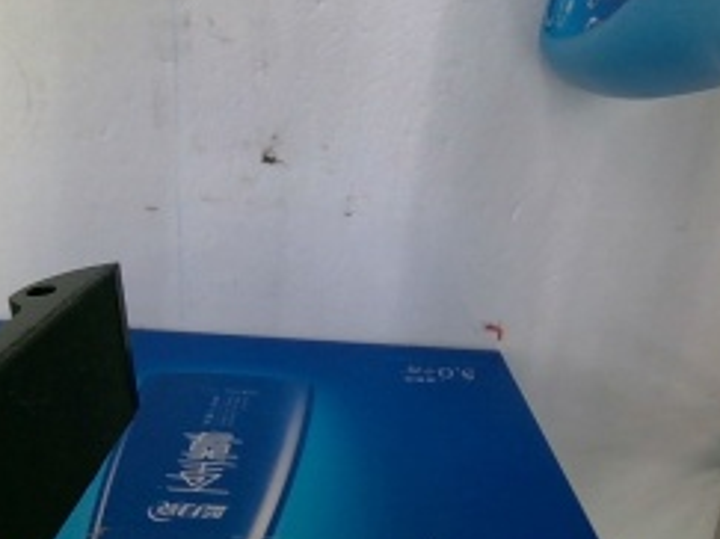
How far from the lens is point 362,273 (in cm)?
30.6

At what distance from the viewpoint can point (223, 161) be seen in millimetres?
288

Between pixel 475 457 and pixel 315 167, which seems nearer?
pixel 475 457

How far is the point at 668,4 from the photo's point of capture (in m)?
0.17

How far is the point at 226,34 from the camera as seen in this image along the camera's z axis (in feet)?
0.89

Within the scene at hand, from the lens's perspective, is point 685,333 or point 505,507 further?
point 685,333

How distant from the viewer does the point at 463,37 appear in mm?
275

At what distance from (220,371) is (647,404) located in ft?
0.72

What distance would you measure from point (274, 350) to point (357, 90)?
0.404 feet

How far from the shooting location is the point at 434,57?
278 mm

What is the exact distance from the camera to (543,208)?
0.984 ft

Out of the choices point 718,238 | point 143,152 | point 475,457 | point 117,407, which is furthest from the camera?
point 718,238

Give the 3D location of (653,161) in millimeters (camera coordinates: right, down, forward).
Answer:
(137, -50, 295)

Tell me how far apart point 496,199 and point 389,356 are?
0.09 metres

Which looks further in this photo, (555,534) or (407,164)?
(407,164)

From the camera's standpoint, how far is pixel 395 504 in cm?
19.8

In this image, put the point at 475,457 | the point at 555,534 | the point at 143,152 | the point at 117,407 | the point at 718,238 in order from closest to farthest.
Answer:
the point at 117,407, the point at 555,534, the point at 475,457, the point at 143,152, the point at 718,238

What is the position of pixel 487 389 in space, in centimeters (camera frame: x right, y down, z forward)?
(5.6, 5.2, 27.9)

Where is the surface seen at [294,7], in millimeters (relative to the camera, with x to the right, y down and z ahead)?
(-27, -109, 269)

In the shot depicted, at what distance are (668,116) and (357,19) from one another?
14.8 centimetres

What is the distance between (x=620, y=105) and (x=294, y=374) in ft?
0.62

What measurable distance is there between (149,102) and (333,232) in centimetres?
9.8

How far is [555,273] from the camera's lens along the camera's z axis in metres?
0.31
